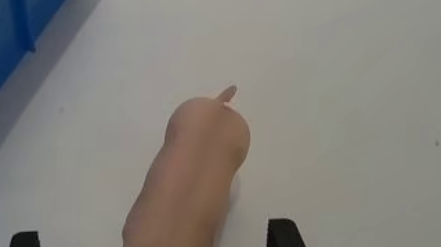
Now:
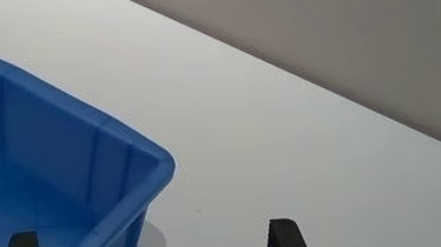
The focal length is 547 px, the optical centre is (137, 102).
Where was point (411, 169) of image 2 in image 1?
out of view
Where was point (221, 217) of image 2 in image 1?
out of view
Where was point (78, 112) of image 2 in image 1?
out of view
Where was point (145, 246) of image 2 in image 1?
out of view
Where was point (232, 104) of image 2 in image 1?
out of view
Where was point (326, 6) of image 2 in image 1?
out of view
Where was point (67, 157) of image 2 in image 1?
out of view
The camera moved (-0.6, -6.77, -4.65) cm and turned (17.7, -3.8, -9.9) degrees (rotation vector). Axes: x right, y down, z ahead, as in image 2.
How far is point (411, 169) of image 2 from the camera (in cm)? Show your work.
Same point in image 1: out of view, so can't triangulate
Depth ~ 44.8 cm
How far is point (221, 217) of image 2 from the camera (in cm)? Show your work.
Same point in image 1: out of view, so can't triangulate
Depth ~ 37.3 cm
